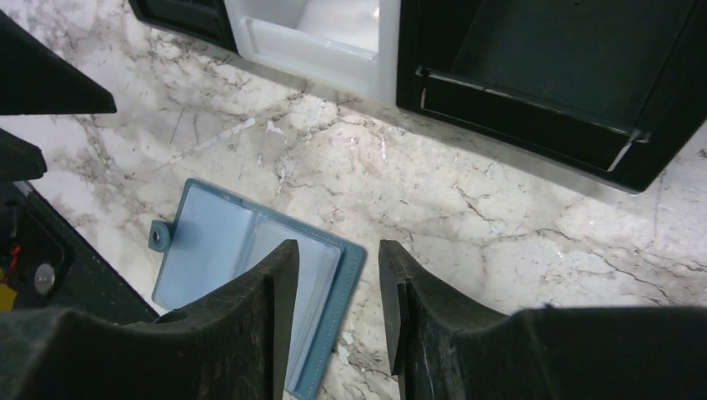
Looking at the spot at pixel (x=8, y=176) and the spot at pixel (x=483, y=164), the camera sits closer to the spot at pixel (x=8, y=176).
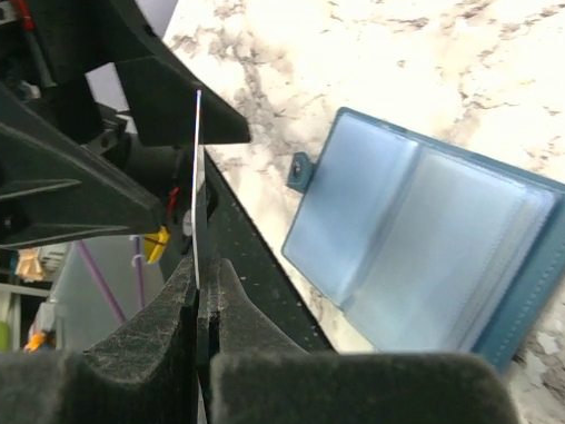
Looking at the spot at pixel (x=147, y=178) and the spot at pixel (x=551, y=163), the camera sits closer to the spot at pixel (x=551, y=163).
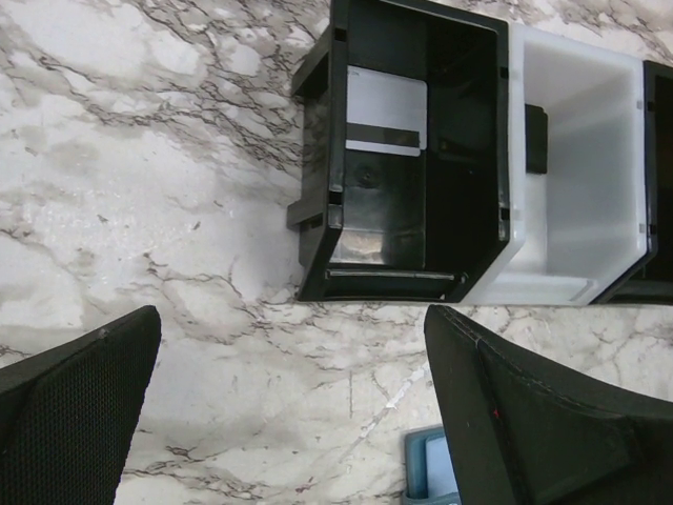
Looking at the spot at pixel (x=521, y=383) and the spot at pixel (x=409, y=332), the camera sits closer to the spot at pixel (x=521, y=383).
